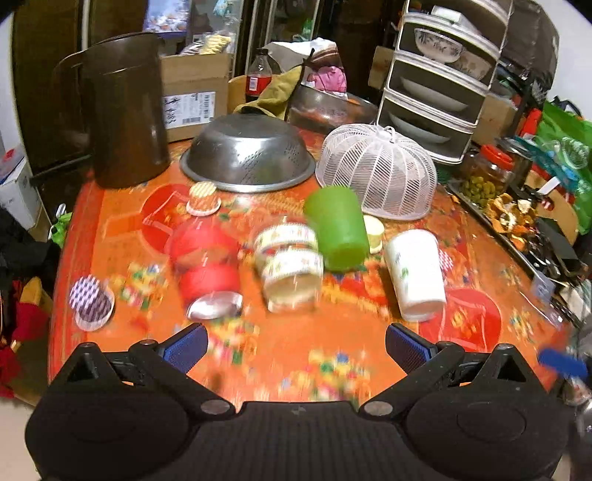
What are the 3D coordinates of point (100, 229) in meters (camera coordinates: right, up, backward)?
(-0.283, 0.046, -0.324)

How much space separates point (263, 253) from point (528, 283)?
0.49 m

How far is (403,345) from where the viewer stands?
0.12m

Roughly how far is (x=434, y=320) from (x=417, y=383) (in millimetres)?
271

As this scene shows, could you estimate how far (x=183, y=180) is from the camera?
16.89 inches

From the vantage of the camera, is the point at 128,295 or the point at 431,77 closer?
the point at 128,295

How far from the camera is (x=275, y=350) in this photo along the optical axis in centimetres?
25.2

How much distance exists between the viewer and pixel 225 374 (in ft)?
0.74

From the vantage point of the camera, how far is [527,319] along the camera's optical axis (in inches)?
12.67

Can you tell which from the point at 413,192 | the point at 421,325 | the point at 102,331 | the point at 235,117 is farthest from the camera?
the point at 235,117

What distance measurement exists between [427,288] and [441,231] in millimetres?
233

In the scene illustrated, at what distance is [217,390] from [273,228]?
6.31 inches

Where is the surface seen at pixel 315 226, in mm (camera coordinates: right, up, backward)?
(23, 41, -322)

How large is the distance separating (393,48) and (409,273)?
4.071ft

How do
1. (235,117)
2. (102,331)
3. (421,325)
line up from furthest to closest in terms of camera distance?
(235,117), (421,325), (102,331)

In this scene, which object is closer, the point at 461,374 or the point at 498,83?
the point at 461,374

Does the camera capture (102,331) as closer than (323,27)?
Yes

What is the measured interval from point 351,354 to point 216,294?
14.3cm

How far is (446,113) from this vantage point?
17.87 inches

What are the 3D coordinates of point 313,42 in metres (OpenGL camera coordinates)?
(0.042, 0.519, -0.501)

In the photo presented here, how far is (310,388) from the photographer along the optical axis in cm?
23.0

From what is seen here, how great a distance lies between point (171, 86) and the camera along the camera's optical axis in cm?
43.6

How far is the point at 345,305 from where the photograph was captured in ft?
0.99
